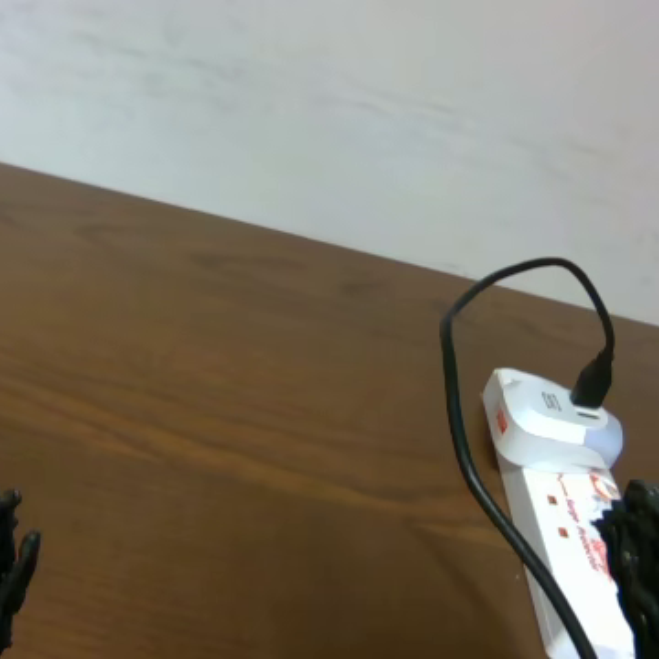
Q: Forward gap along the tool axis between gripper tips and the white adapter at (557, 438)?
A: 199 millimeters
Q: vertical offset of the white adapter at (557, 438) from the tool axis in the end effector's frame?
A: down 119 millimeters
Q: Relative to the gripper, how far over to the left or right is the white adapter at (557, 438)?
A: right 139 millimeters
